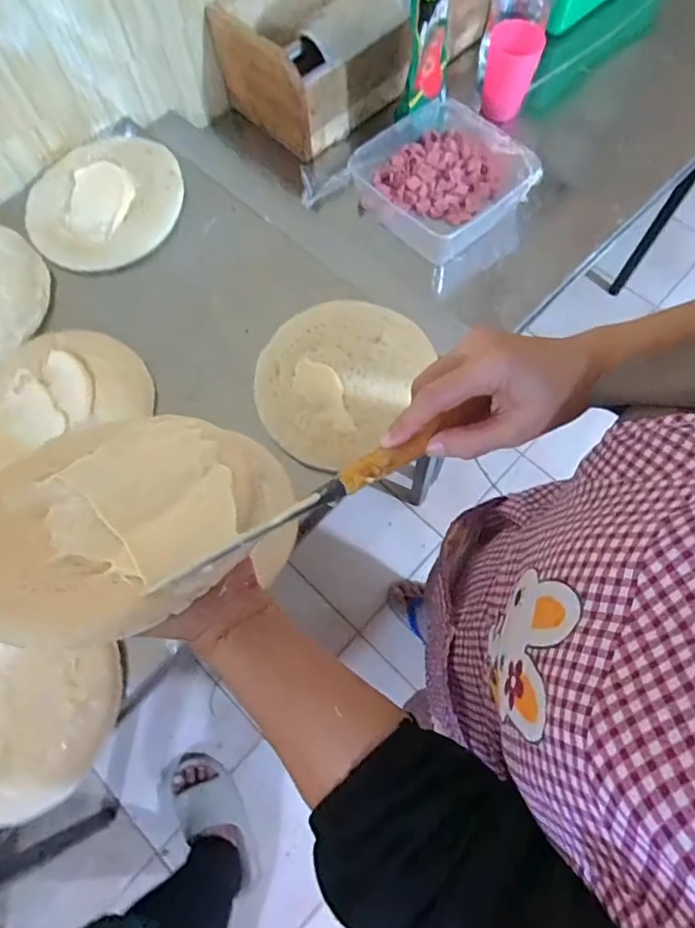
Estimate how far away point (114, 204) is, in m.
0.706
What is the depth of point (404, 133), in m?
0.745
